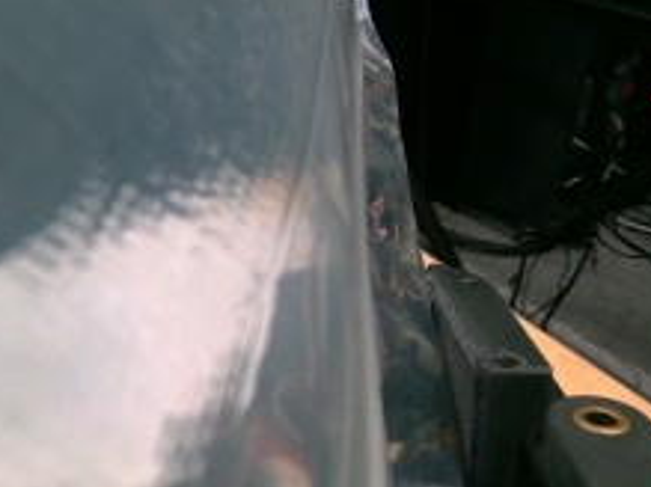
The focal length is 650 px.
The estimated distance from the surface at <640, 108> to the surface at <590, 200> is 1.0 feet.
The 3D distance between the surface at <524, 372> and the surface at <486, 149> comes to 5.8 feet.
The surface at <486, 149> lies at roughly 5.8 feet from the camera.
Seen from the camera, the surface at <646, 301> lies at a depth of 5.3 feet.
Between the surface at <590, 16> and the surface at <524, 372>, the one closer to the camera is the surface at <524, 372>.
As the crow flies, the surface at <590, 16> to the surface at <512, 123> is 1.9 feet.
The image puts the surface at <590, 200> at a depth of 6.0 feet.
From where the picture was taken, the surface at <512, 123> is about 5.5 feet away.
